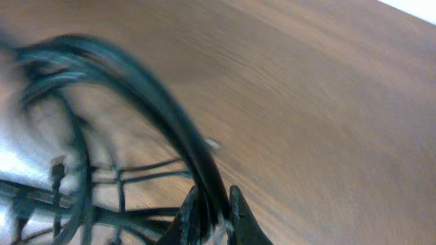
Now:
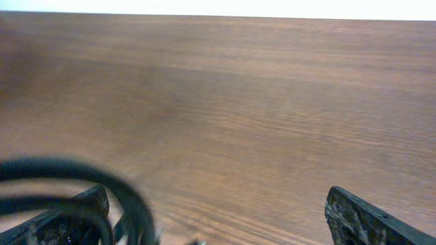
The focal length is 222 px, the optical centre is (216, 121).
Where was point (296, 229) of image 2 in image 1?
[284, 201]
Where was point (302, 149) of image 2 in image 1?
[319, 131]
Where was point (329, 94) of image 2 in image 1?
[367, 88]
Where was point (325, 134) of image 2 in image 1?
[347, 125]
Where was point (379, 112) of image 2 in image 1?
[409, 124]
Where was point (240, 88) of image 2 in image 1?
[280, 47]
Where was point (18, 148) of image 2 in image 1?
[19, 20]
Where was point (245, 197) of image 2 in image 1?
[246, 155]
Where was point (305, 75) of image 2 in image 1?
[352, 59]
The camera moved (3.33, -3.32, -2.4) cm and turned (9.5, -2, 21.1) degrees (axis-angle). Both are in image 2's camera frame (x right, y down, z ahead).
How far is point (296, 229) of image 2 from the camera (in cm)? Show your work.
Same point in image 1: (284, 201)
Lens distortion: small
Corrected for the turn = (284, 201) rotated by (-9.5, 2, -21.1) degrees = (331, 211)
Shift in x = 331 - 296 = 35 px
Pixels from centre = 331 - 216 = 115 px
Depth = (focal length · move right - pixels from centre · move ahead) / shift = (222 · 3.33 - 115 · (-2.4)) / 35 = (739.26 - (-276)) / 35 = 1015.26 / 35 = 29.0 cm
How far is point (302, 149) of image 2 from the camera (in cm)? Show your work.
Same point in image 1: (319, 131)
Lens distortion: small
Corrected for the turn = (319, 131) rotated by (-9.5, 2, -21.1) degrees = (333, 128)
Shift in x = 333 - 302 = 31 px
Pixels from centre = 333 - 216 = 117 px
Depth = (focal length · move right - pixels from centre · move ahead) / shift = (222 · 3.33 - 117 · (-2.4)) / 31 = (739.26 - (-280.8)) / 31 = 1020.06 / 31 = 32.9 cm
